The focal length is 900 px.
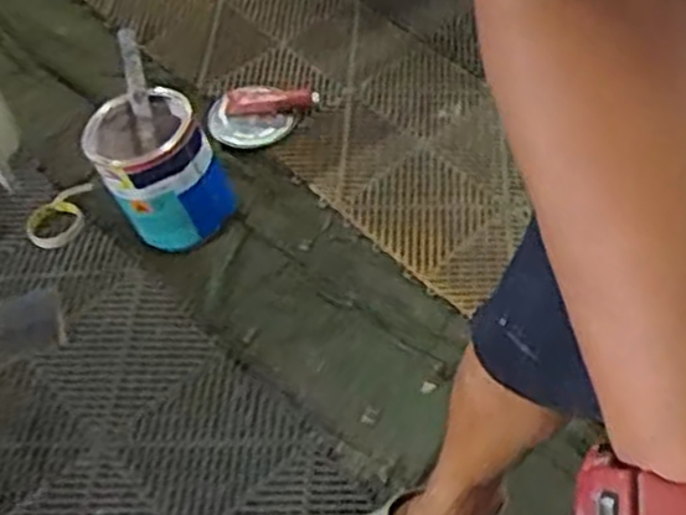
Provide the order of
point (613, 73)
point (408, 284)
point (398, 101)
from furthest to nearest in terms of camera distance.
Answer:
point (398, 101)
point (408, 284)
point (613, 73)

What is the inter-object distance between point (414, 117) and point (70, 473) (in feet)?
2.703

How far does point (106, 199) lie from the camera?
5.179 ft

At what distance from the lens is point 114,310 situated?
1.416m

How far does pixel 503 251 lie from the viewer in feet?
4.778

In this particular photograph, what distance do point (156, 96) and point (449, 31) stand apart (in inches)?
25.51

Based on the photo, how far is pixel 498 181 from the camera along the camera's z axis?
153.8 centimetres

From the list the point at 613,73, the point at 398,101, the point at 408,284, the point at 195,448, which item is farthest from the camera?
the point at 398,101

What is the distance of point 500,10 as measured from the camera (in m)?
0.323

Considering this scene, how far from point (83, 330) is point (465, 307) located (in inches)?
22.38

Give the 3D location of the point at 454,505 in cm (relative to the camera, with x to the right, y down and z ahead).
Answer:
(13.1, 28.4, 104.5)

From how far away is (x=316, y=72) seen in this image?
1744mm

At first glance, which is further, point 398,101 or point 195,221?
point 398,101

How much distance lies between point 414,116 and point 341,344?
49.8 cm

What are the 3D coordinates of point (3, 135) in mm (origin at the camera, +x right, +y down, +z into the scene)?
(-552, -204, 1555)

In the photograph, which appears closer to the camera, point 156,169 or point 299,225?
point 156,169

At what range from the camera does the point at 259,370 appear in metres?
1.352

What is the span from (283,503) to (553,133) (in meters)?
0.978

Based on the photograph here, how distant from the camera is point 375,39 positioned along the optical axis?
1.809 meters

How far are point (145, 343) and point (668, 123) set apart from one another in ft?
3.805

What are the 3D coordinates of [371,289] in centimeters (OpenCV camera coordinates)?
(4.9, 4.9, 142.5)

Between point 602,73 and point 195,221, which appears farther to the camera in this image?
point 195,221

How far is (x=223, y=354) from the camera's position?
1376 millimetres
